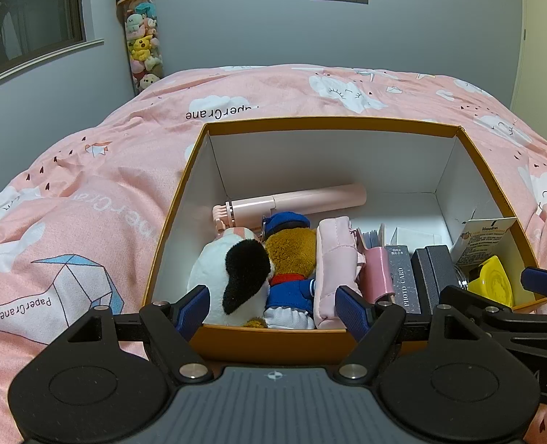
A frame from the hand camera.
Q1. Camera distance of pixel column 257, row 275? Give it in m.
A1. Approx. 0.185 metres

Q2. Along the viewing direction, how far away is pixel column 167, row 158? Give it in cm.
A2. Approx. 27.8 centimetres

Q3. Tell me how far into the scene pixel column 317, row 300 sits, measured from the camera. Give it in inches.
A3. Approx. 6.9 inches

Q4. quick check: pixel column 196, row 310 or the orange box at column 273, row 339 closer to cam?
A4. Pixel column 196, row 310

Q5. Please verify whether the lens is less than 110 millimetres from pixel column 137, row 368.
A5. Yes

